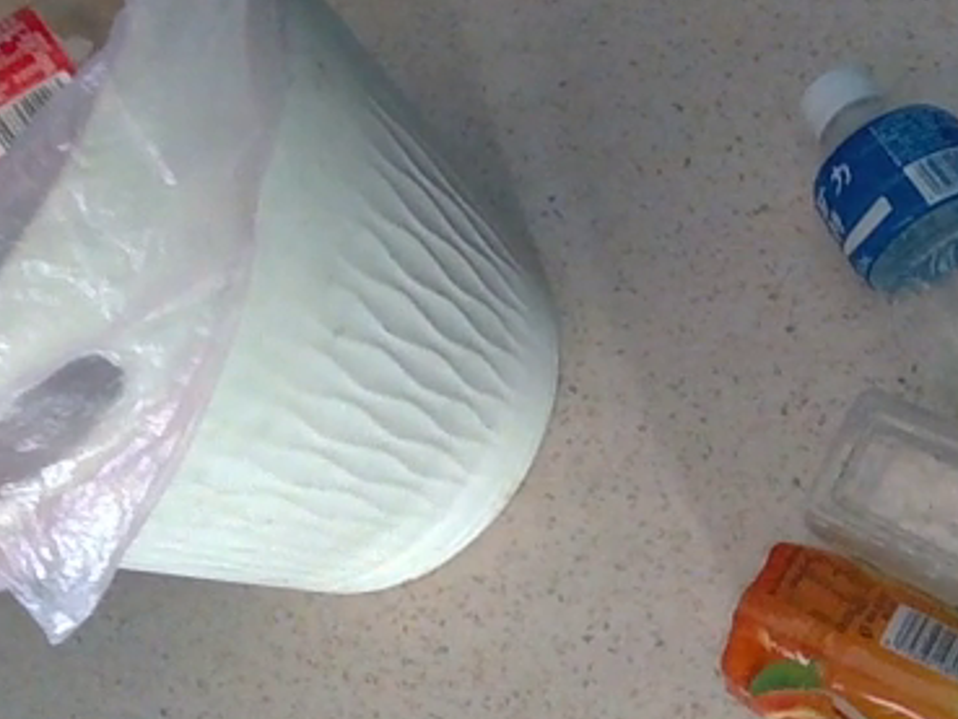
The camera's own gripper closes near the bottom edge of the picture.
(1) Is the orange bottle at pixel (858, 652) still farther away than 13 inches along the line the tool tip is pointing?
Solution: No
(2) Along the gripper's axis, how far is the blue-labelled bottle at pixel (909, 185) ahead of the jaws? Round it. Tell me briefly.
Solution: Something like 11 inches.
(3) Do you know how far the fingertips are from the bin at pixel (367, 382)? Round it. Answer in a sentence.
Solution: The gap is 10 inches.
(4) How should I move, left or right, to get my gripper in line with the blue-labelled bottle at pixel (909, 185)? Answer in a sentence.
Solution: That's right.
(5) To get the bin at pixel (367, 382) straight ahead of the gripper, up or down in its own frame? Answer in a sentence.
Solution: To aim directly at the bin at pixel (367, 382), the end effector must shift, in its own frame, down.
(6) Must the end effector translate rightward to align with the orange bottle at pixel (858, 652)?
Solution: Yes
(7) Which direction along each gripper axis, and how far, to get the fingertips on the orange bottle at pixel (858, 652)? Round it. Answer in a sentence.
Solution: The hand-frame displacement from the fingertips to the orange bottle at pixel (858, 652) is 5 inches to the right, 7 inches down and 7 inches forward.
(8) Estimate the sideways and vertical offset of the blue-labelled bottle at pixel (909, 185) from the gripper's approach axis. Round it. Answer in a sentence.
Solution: It's 7 inches to the right and 2 inches down.
